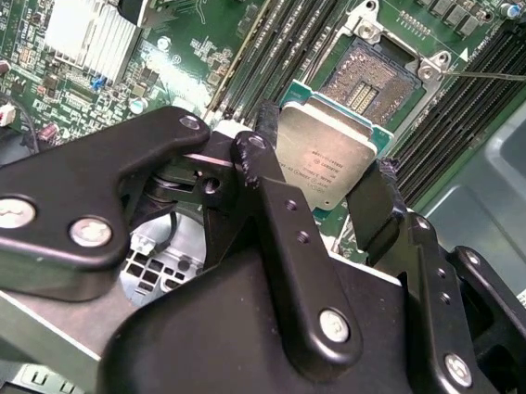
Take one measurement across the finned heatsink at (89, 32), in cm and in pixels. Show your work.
True span ≈ 4.3 cm
Edges: (76, 66), (103, 1)
Span in the image = √((103 − 76)² + (66 − 1)²) = 70 px
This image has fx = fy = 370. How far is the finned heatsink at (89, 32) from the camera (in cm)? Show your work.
Distance = focal length × true span / span in the image = 370 × 4.3 / 70 = 22.7 cm
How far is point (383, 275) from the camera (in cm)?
9.5
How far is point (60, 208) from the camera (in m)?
0.061
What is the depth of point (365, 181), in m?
0.150
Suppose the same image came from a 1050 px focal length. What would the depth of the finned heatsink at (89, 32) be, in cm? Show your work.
Distance = focal length × true span / span in the image = 1050 × 4.3 / 70 = 64.5 cm
